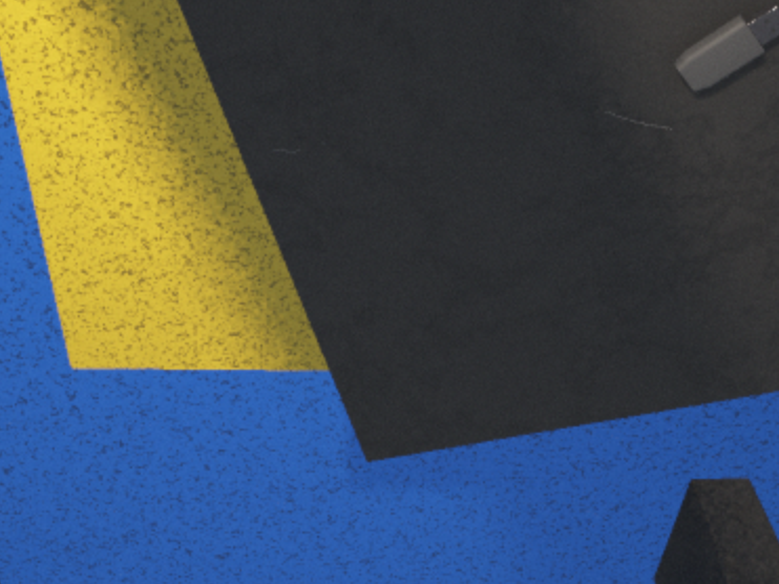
The fingertips lie closer to one of pixel (775, 309) and the USB stick: the USB stick.
Relative to the jaws, the side-to-side position of pixel (131, 47) is 76 mm left.
The remaining forward travel before the fingers are even with pixel (131, 47) is 283 mm.
